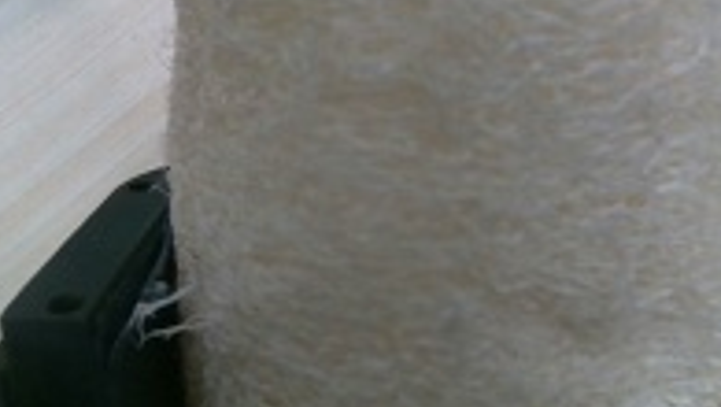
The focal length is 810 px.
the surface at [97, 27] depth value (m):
0.234
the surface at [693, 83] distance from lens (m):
0.063
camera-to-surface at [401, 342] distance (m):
0.066
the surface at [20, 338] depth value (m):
0.068
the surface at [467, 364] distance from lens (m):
0.065
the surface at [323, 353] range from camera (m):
0.068
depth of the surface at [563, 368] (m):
0.065
